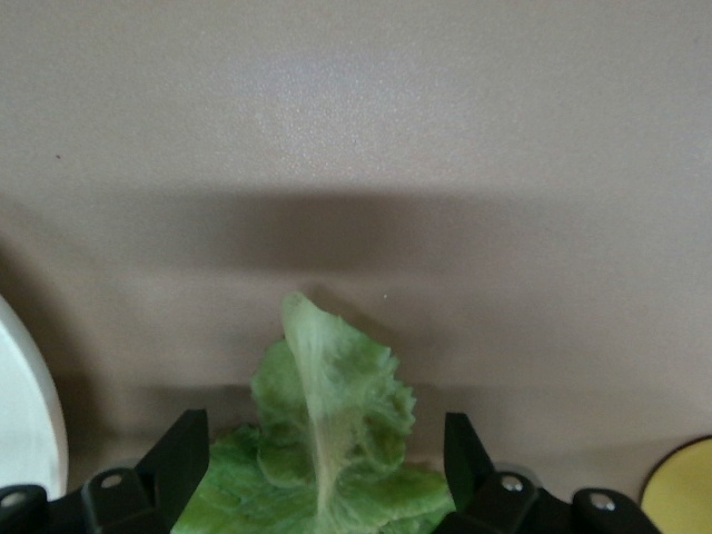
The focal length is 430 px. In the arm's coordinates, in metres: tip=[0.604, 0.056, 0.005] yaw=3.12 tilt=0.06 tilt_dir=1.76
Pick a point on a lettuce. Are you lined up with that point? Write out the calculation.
Lettuce: pixel (328, 445)
Spot straight below the gripper: (330, 425)
Error right in the image ≈ 0.000 m
Error up in the image ≈ -0.002 m
Image right, in the arm's axes = (cos(yaw), sin(yaw)) = (cos(3.12), sin(3.12)) = (-1.000, 0.022)
Image up, in the arm's axes = (-sin(yaw), cos(yaw)) = (-0.022, -1.000)
Move = error right × image right + error up × image up = 0.000 × (-1.000, 0.022) + (-0.002) × (-0.022, -1.000) = (0.000, 0.002) m
New position = tip + move = (0.604, 0.056) + (0.000, 0.002) = (0.604, 0.058) m
Length of the move = √(0.000² + 0.002²) = 0.002 m
Lined up (within 0.02 m)? 0.002 < 0.02, so yes
